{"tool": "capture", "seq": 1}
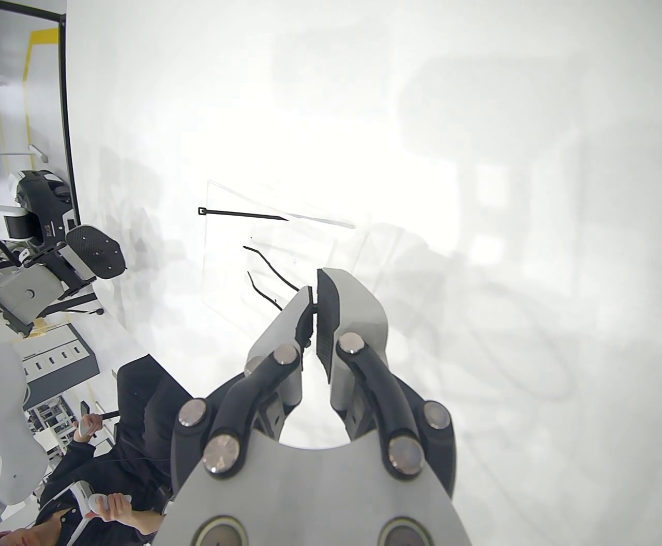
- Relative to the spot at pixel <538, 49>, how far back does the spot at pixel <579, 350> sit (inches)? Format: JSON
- {"answer_in": 0.9}
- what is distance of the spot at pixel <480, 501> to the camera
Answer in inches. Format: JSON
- {"answer_in": 6.6}
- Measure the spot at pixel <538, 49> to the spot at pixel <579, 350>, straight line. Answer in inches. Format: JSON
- {"answer_in": 5.5}
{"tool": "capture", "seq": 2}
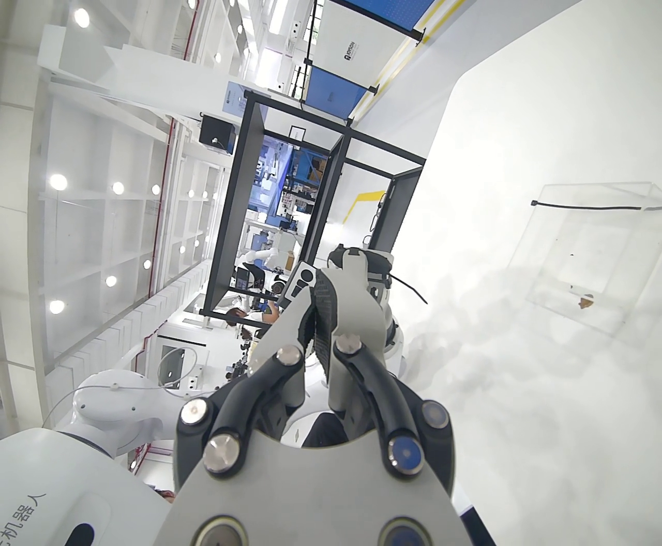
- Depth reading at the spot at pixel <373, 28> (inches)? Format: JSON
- {"answer_in": 103.9}
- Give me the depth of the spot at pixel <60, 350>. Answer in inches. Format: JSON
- {"answer_in": 106.1}
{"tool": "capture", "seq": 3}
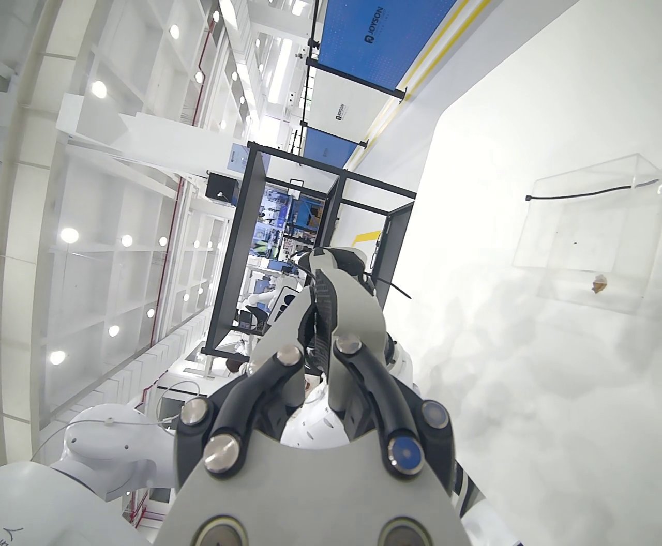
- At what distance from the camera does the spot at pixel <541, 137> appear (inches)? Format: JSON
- {"answer_in": 11.5}
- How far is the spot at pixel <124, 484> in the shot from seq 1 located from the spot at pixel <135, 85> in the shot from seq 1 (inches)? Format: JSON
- {"answer_in": 56.3}
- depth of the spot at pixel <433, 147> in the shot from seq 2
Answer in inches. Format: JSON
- {"answer_in": 21.2}
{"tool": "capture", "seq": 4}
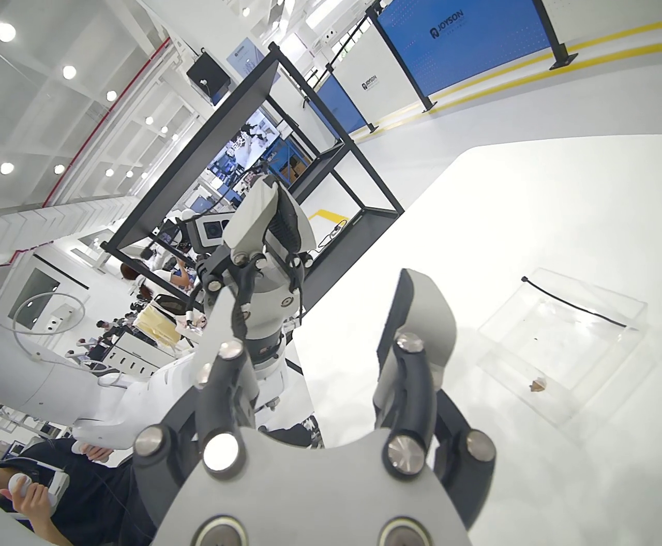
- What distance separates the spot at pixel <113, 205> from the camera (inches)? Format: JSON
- {"answer_in": 169.5}
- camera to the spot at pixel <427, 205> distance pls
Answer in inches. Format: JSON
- {"answer_in": 20.8}
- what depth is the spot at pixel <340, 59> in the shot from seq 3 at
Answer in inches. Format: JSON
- {"answer_in": 101.4}
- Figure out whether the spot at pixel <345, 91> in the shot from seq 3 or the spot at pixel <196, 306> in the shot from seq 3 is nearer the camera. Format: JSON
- {"answer": "spot at pixel <345, 91> in the shot from seq 3"}
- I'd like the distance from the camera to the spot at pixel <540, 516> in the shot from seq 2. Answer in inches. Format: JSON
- {"answer_in": 7.5}
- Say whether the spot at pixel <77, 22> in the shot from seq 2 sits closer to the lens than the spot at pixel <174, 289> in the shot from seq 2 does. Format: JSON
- {"answer": true}
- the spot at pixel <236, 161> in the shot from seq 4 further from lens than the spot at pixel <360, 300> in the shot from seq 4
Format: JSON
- {"answer": true}
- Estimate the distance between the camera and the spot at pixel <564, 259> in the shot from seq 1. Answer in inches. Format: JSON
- {"answer_in": 4.3}
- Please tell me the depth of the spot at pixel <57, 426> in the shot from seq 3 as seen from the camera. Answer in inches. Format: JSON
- {"answer_in": 91.0}
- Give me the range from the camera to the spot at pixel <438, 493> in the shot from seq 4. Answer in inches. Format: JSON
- {"answer_in": 2.0}
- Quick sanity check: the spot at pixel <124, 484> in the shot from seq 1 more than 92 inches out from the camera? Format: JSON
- {"answer": false}
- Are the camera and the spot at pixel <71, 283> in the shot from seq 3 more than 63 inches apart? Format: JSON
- {"answer": true}
